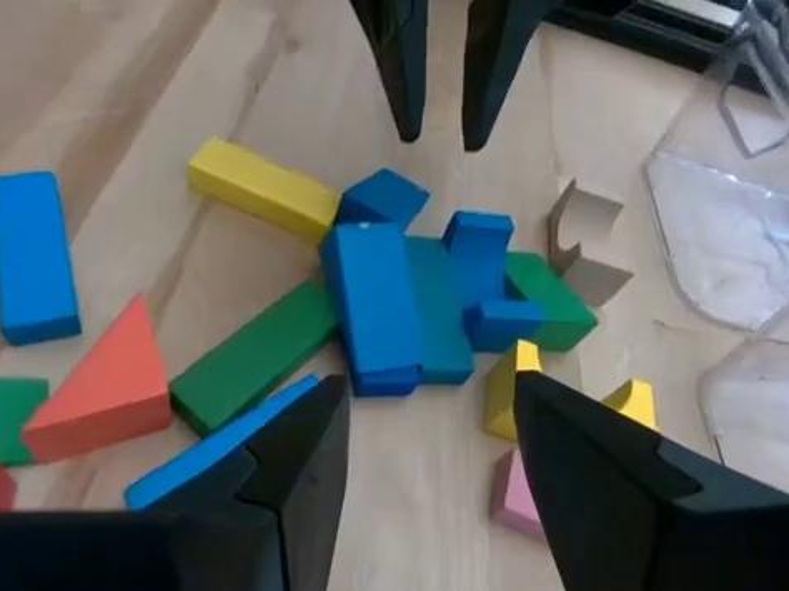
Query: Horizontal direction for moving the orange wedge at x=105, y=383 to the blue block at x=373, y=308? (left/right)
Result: right
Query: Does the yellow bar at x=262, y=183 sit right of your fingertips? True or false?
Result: False
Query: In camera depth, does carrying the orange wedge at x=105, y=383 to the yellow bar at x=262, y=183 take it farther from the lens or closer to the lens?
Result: farther
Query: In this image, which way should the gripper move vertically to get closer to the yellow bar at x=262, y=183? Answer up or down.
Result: up
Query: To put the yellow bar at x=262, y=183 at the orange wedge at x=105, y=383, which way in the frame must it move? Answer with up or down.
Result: down
